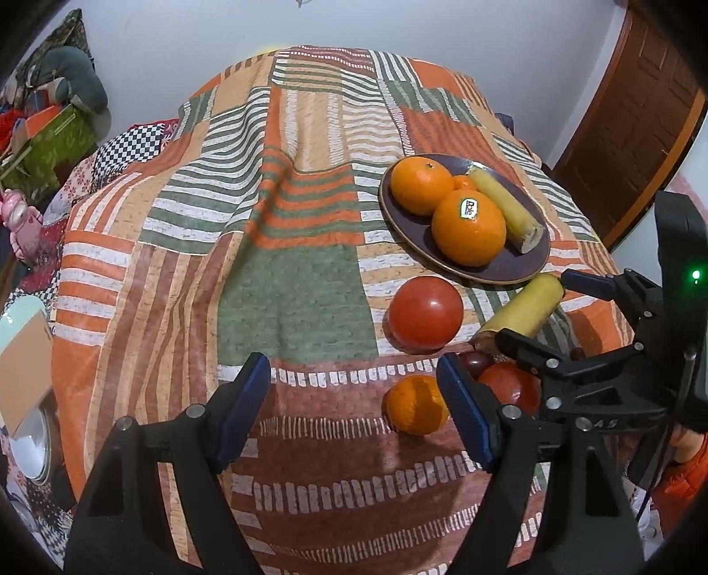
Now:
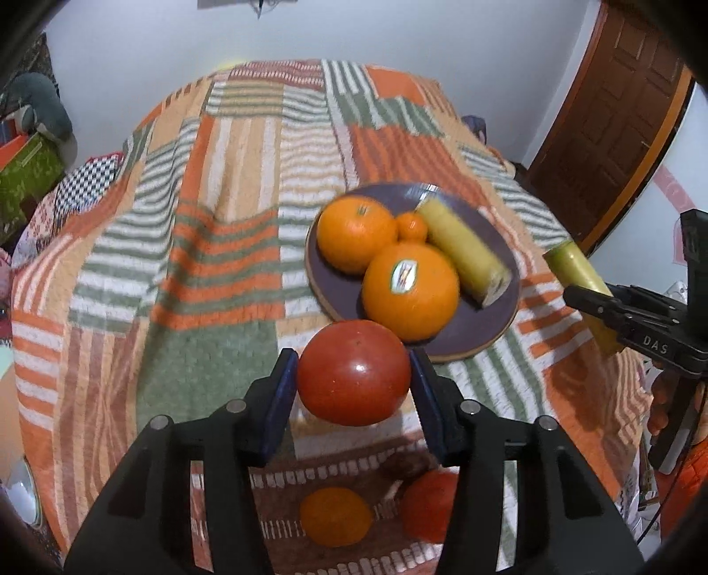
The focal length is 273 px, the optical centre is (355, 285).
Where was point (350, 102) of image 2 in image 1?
[399, 89]
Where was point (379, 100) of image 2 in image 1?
[424, 89]
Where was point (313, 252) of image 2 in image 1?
[386, 197]
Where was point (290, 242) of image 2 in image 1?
[364, 189]
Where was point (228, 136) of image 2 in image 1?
[295, 105]
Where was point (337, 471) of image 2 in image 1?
[414, 368]
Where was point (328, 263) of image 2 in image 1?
[400, 206]
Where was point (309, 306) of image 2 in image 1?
[386, 236]
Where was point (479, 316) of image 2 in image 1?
[518, 259]
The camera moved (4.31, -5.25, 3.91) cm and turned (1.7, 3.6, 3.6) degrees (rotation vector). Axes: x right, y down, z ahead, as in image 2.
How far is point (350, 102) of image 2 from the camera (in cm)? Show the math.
In image 1: (399, 89)
Lens distortion: too large to triangulate
Estimated depth ≈ 39.3 cm
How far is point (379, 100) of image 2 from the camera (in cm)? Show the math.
In image 1: (424, 89)
Lens distortion: too large to triangulate
Estimated depth ≈ 41.4 cm
